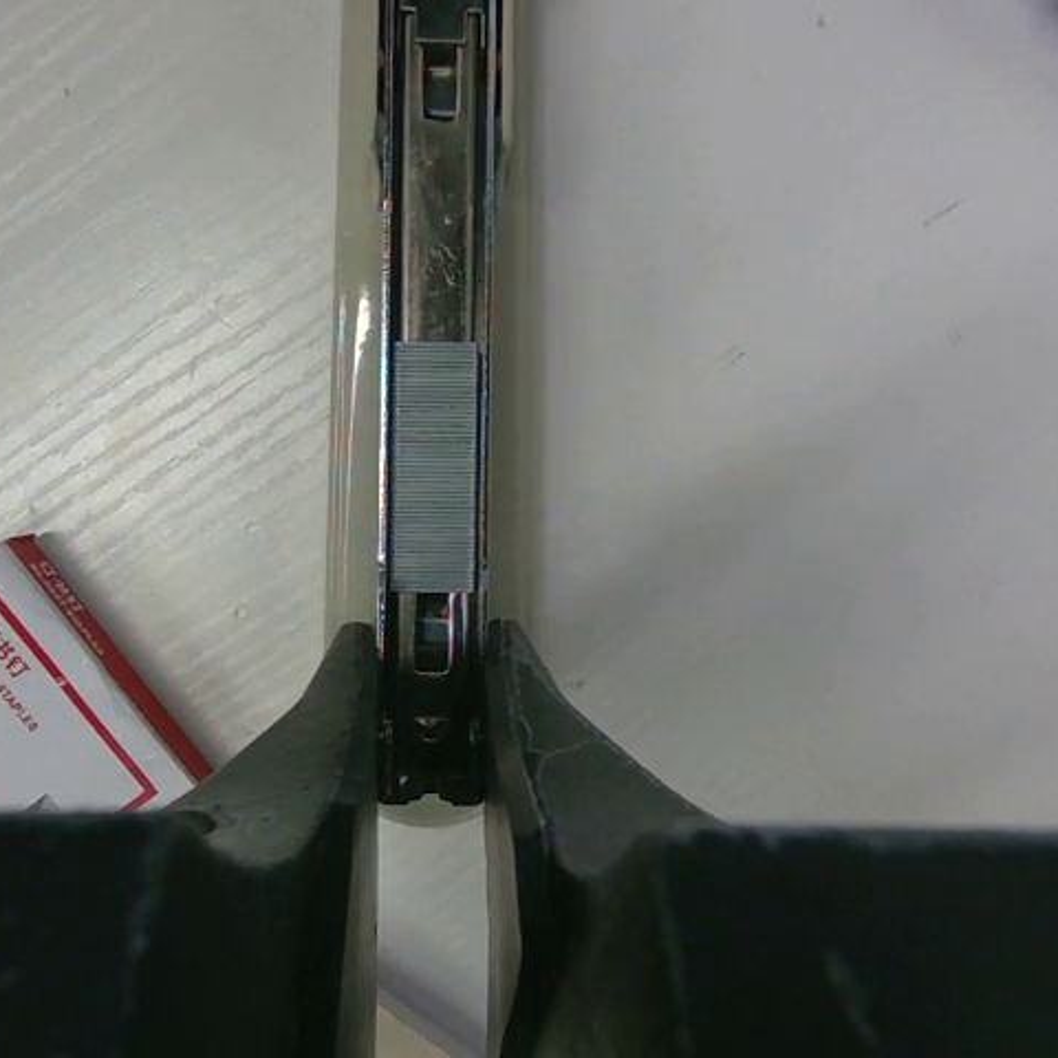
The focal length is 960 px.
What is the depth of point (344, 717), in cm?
10.1
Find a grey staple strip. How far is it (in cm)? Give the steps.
Position in the image: (433, 364)
Endpoints: (432, 592), (437, 345)
Size in the image = √((437 - 432)² + (592 - 345)²) = 247 px
True size ≈ 3.5 cm
Distance from the camera = focal length · true size / size in the image = 960 · 3.5 / 247 = 13.6 cm
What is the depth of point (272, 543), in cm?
16.5
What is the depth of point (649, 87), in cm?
16.1
